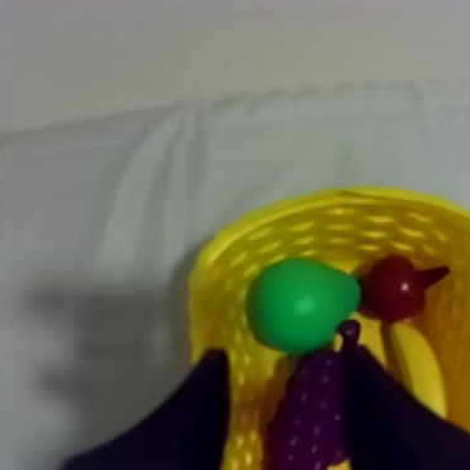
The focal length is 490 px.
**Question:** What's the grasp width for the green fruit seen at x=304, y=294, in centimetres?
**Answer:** About 7.0 cm.

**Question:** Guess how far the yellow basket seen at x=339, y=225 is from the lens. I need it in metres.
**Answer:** About 0.338 m.

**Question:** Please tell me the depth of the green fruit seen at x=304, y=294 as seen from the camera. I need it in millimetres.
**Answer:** About 339 mm.

